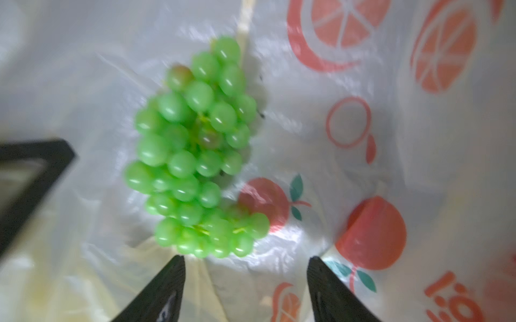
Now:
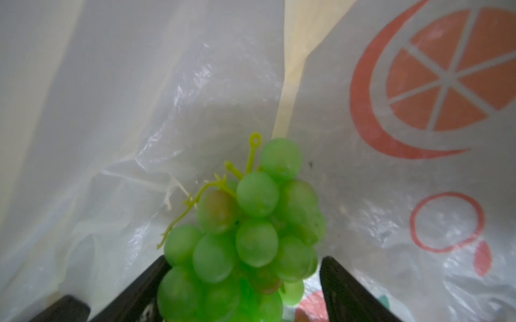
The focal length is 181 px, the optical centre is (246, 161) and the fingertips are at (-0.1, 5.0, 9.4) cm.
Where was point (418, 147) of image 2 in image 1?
[332, 61]
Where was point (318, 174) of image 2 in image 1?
[265, 86]
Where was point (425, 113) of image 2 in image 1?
[335, 34]
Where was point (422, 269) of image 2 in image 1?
[330, 161]
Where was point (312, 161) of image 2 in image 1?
[261, 75]
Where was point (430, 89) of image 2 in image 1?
[337, 14]
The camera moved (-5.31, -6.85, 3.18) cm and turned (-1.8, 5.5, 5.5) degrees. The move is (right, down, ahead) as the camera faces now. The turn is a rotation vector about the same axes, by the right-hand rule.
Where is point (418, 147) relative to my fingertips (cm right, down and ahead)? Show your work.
Same point in image 1: (332, 61)
Lens distortion: small
Without the rotation = (332, 61) rotated by (1.8, -5.5, -5.5) degrees = (303, 51)
Shift in x = 303 − 418 = -115 px
Pixels from centre = 303 − 246 = 57 px
Depth = (focal length × move right − pixels from centre × move ahead) / shift = (181 × (-5.31) − 57 × 3.18) / (-115) = (-961.11 − 181.26) / (-115) = -1142.37 / (-115) = 9.9 cm
Right of the camera = (x − centre x) × depth / focal length = (418 − 246) × 9.9 / 181 = 9.4 cm
Down from the camera = (y − centre y) × depth / focal length = (147 − 161) × 9.9 / 181 = -0.8 cm
From the fingertips = (right, down, depth) − fingertips = (9.4, -0.8, 9.9) − (-0.1, 5.0, 9.4) = (9.5, -5.8, 0.5) cm
Between the fingers? no
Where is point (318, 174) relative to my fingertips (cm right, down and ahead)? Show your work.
Same point in image 1: (265, 86)
Lens distortion: small
Without the rotation = (265, 86) rotated by (1.8, -5.5, -5.5) degrees = (240, 79)
Shift in y = 79 − 174 = -95 px
Pixels from centre = 79 − 161 = -82 px
Depth = (focal length × move down − pixels from centre × move ahead) / shift = (181 × (-6.85) − (-82) × 3.18) / (-95) = (-1239.85 − (-260.76)) / (-95) = -979.09 / (-95) = 10.3 cm
Right of the camera = (x − centre x) × depth / focal length = (318 − 246) × 10.3 / 181 = 4.1 cm
Down from the camera = (y − centre y) × depth / focal length = (174 − 161) × 10.3 / 181 = 0.7 cm
From the fingertips = (right, down, depth) − fingertips = (4.1, 0.7, 10.3) − (-0.1, 5.0, 9.4) = (4.2, -4.3, 0.9) cm
Between the fingers? no
